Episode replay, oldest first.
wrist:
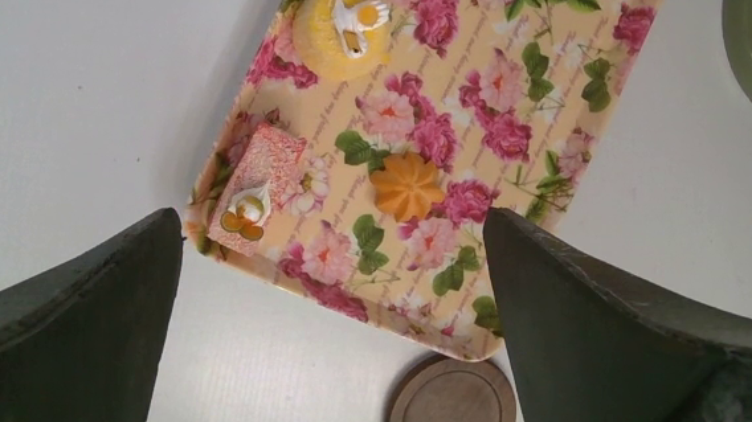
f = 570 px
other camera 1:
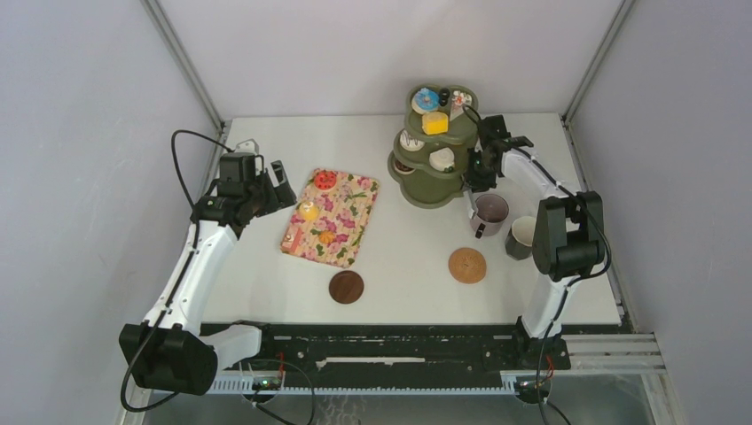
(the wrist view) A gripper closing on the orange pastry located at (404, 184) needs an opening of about 3.9cm.
